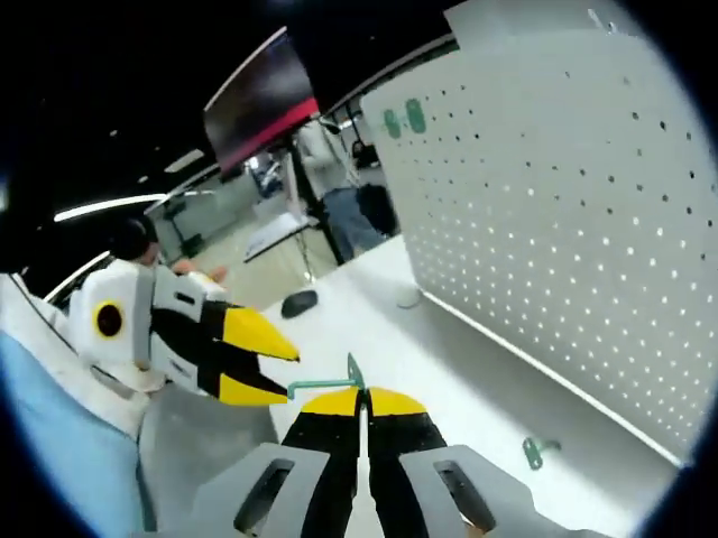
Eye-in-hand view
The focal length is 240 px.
Q: What distance separates the white pegboard @ (561, 213) from the camera, in cm? Answer in JSON.
A: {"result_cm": 14.4}
Q: Estimate depth: pixel (461, 174). Answer in cm. Answer in JSON.
A: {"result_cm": 22.6}
Q: Estimate how far from the lens pixel (435, 269) is. Answer in cm. Answer in JSON.
A: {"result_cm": 37.7}
Q: What distance separates pixel (433, 139) from the camera, in cm? Answer in JSON.
A: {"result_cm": 22.9}
Q: Camera distance of pixel (248, 293), in cm? Answer in JSON.
A: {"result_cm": 280.4}
Q: Compare pixel (383, 205) with pixel (440, 363): which one is closer to the camera? Answer in JSON.
A: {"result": "pixel (440, 363)"}
